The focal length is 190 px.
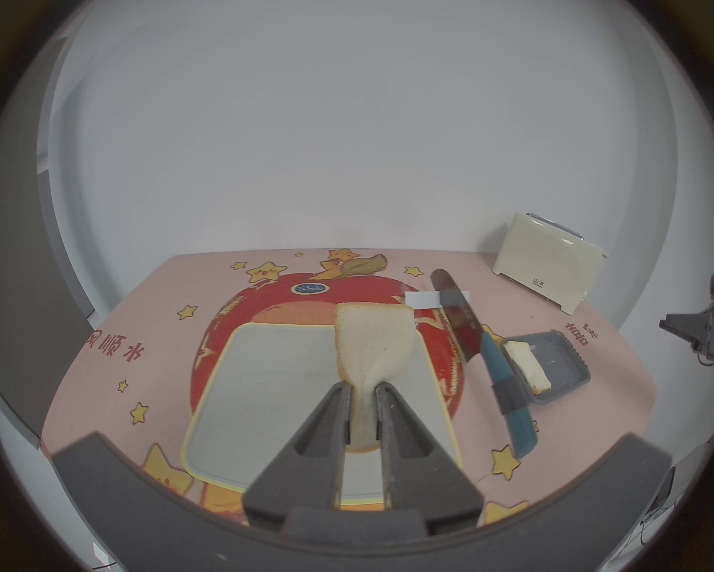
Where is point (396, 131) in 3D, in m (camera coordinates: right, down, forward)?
(0.084, -0.330, 0.343)

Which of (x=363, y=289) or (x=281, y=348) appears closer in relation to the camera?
(x=281, y=348)

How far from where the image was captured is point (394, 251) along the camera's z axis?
0.48 metres

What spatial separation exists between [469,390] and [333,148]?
48.2cm

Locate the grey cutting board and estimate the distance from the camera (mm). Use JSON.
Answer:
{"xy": [261, 387], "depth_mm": 181}

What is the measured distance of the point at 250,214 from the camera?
41.6 centimetres

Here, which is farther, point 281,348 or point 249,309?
point 249,309

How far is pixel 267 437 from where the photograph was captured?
137 mm

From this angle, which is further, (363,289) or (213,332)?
(363,289)

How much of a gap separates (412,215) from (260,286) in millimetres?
379

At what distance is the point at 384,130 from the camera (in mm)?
341

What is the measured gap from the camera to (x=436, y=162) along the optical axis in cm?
38.2

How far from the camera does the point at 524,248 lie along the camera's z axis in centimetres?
34.5

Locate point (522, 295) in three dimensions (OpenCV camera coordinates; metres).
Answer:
(0.365, 0.023, 0.349)

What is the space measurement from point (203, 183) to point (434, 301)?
57.2 cm

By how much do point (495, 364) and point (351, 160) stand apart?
436 millimetres

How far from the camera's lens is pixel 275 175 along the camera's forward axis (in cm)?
37.5

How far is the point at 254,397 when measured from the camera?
0.558 ft
